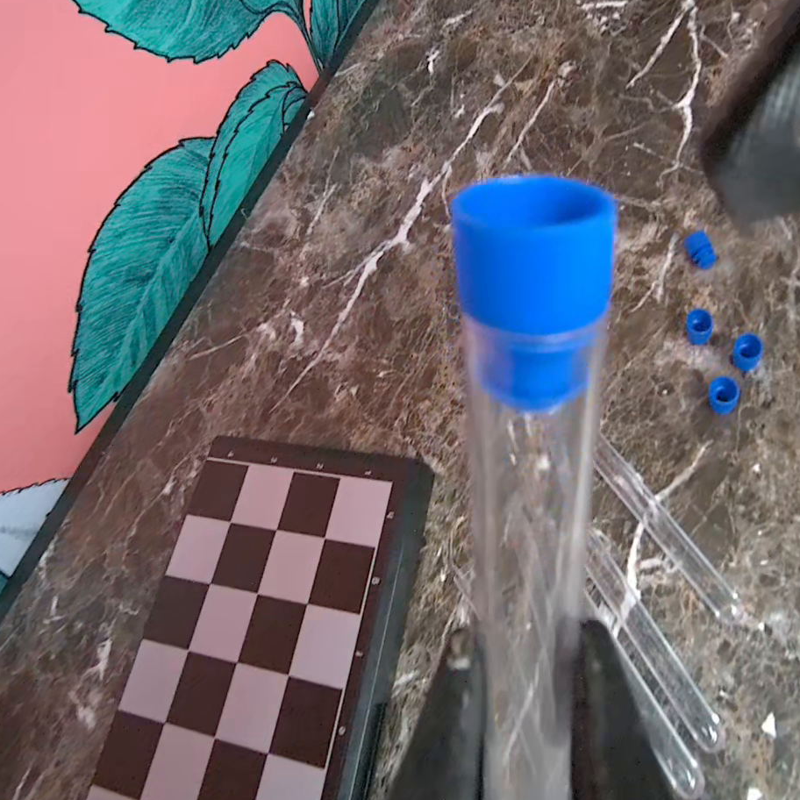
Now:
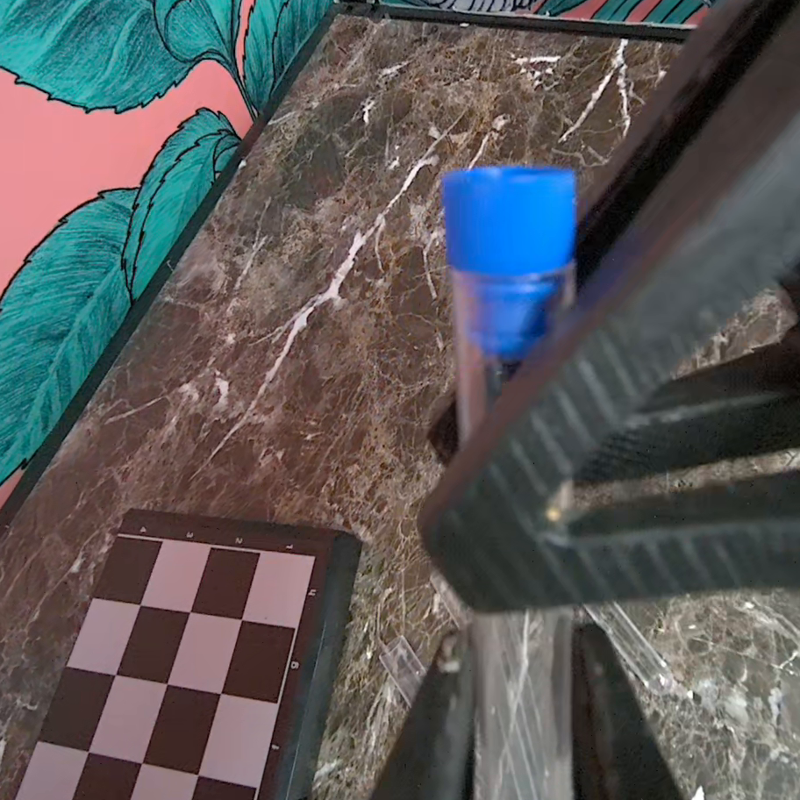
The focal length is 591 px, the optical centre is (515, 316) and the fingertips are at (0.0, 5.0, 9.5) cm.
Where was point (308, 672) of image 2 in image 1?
[387, 588]
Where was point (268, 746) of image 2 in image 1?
[352, 652]
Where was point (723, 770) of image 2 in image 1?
[794, 699]
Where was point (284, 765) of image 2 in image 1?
[367, 670]
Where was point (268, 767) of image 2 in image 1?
[353, 671]
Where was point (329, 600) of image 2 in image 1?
[405, 523]
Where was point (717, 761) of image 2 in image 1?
[788, 690]
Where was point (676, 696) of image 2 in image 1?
[747, 627]
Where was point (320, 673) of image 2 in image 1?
[397, 591]
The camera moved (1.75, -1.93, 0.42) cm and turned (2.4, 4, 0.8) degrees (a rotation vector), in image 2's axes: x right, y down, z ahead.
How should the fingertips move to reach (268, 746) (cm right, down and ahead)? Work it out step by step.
Match in image 1: (352, 652)
Lens distortion: small, but non-square pixels can throw off triangulation
Estimated depth ≈ 28.4 cm
Right of the camera ≈ -11.9 cm
Down from the camera ≈ 19.4 cm
From the fingertips = (right, down, depth) - fingertips = (-11.9, 19.4, 28.4) - (0.0, 5.0, 9.5) = (-11.9, 14.4, 18.9) cm
Between the fingers? no
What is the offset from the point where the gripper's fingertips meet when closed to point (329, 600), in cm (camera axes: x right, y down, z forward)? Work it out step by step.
Match in image 1: (405, 523)
Lens distortion: small, but non-square pixels can throw off triangulation
Estimated depth ≈ 31.3 cm
Right of the camera ≈ -9.9 cm
Down from the camera ≈ 14.1 cm
From the fingertips = (right, down, depth) - fingertips = (-9.9, 14.1, 31.3) - (0.0, 5.0, 9.5) = (-9.9, 9.1, 21.8) cm
Between the fingers? no
